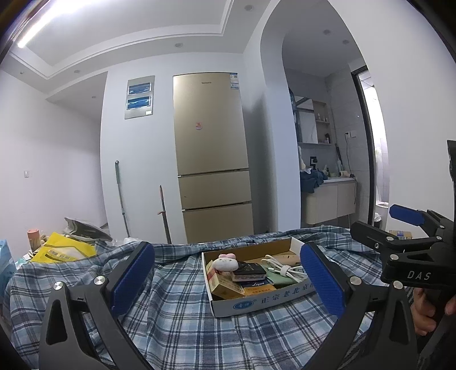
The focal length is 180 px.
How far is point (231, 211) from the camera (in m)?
1.301
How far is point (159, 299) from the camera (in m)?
0.259
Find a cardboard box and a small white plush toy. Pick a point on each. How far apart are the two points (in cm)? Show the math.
Cardboard box: at (250, 253), depth: about 41.4 cm
Small white plush toy: at (227, 262), depth: about 28.0 cm
Gap in the image plane: about 6.7 cm
Depth gap = 41.4 - 28.0 = 13.4 cm
Total distance = sqrt(gap in the image plane^2 + depth gap^2) = sqrt(6.7^2 + 13.4^2) = 15.0 cm
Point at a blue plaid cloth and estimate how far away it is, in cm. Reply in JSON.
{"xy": [170, 323], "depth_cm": 20.9}
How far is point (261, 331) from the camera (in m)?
0.187
